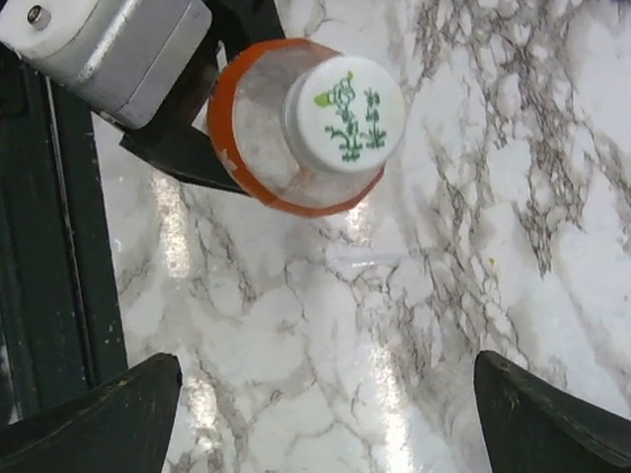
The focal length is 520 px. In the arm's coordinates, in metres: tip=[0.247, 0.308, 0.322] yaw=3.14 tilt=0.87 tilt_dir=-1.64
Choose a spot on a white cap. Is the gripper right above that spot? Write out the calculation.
White cap: pixel (344, 113)
Where the gripper would land: (311, 318)
Error right in the picture ~ 0.005 m
Error up in the picture ~ 0.065 m
Picture right, in the arm's axes = (cos(yaw), sin(yaw)) = (cos(3.14), sin(3.14)) = (-1.000, 0.002)
Picture up, in the arm's axes = (-sin(yaw), cos(yaw)) = (-0.002, -1.000)
Move = error right * picture right + error up * picture up = 0.005 * (-1.000, 0.002) + 0.065 * (-0.002, -1.000) = (-0.005, -0.065) m
Goal = tip + move = (0.247, 0.308) + (-0.005, -0.065) = (0.242, 0.243) m
Distance to move = sqrt((-0.005)**2 + (-0.065)**2) = 0.065 m
Lined up (within 0.02 m)? 0.065 >= 0.02, so no
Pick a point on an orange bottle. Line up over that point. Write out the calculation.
Orange bottle: pixel (306, 119)
Where the gripper would land: (311, 318)
Error right in the picture ~ -0.004 m
Error up in the picture ~ 0.063 m
Picture right, in the arm's axes = (cos(yaw), sin(yaw)) = (cos(3.14), sin(3.14)) = (-1.000, 0.002)
Picture up, in the arm's axes = (-sin(yaw), cos(yaw)) = (-0.002, -1.000)
Move = error right * picture right + error up * picture up = -0.004 * (-1.000, 0.002) + 0.063 * (-0.002, -1.000) = (0.004, -0.063) m
Goal = tip + move = (0.247, 0.308) + (0.004, -0.063) = (0.251, 0.245) m
Distance to move = sqrt(0.004**2 + (-0.063)**2) = 0.063 m
Lined up to begin with (within 0.02 m)? 0.063 >= 0.02, so no
